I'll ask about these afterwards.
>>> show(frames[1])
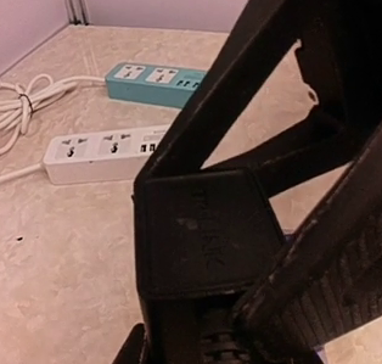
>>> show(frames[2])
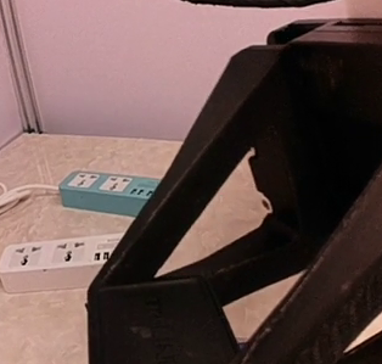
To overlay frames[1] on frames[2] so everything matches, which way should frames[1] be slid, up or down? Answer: Down.
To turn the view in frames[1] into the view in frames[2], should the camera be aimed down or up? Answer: Up.
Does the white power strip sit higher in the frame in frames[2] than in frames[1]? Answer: No.
